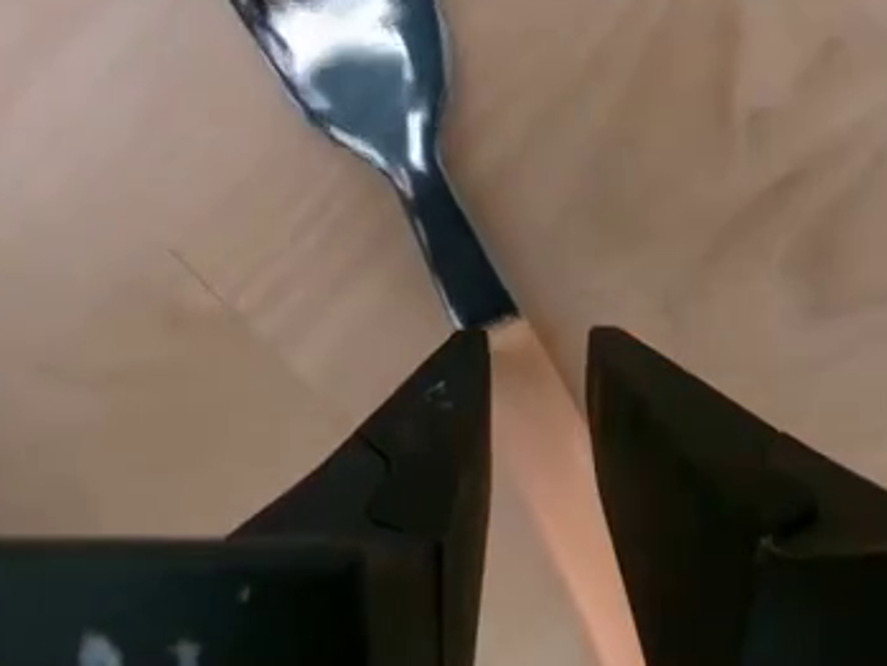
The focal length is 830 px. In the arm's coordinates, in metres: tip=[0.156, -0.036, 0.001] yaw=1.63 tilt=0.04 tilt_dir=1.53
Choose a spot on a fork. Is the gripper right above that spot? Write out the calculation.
Fork: at (359, 41)
Where the gripper would land: (517, 293)
Gap right in the picture ≈ -0.023 m
Gap up in the picture ≈ 0.039 m
Picture right, in the arm's axes = (cos(yaw), sin(yaw)) = (cos(1.63), sin(1.63)) = (-0.059, 0.998)
Picture up, in the arm's axes = (-sin(yaw), cos(yaw)) = (-0.998, -0.059)
Move = gap right · picture right + gap up · picture up = -0.023 · (-0.059, 0.998) + 0.039 · (-0.998, -0.059) = (-0.038, -0.025) m
Goal = tip + move = (0.156, -0.036) + (-0.038, -0.025) = (0.118, -0.061) m
Length of the move = √((-0.038)² + (-0.025)²) = 0.045 m
Lined up (within 0.02 m)? 0.045 ≥ 0.02, so no
